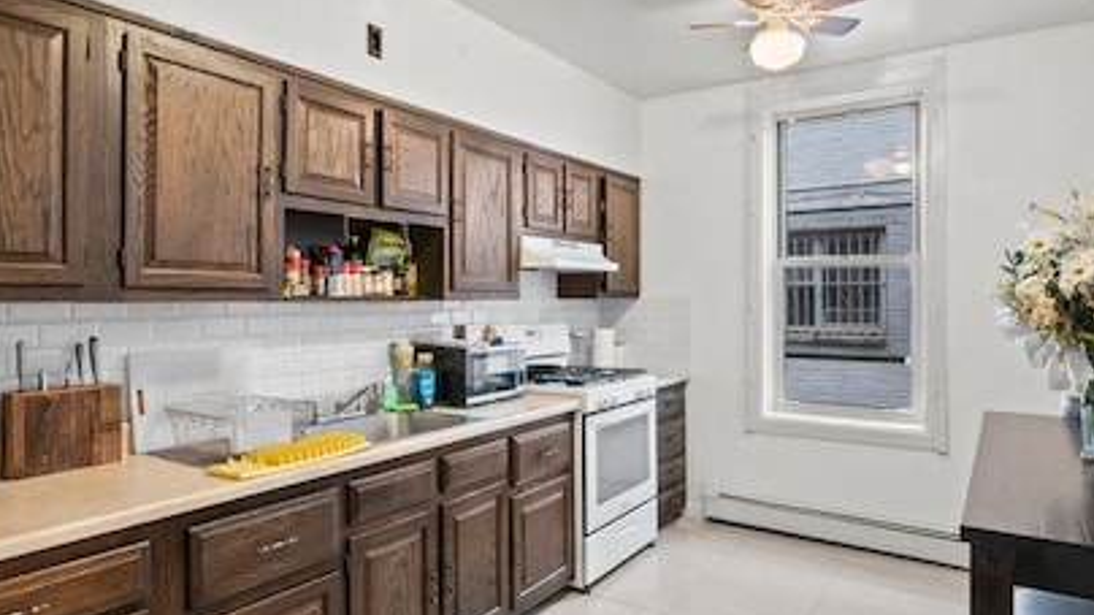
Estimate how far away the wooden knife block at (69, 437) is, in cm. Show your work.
Endpoints: (0, 431), (125, 431)
Actual span ≈ 35.4 cm
Span in the image = 125 − 0 = 125 px
Focal length ≈ 720 px
Depth = focal length × actual span ÷ span in the image = 720 × 35.4 ÷ 125 = 203.9 cm
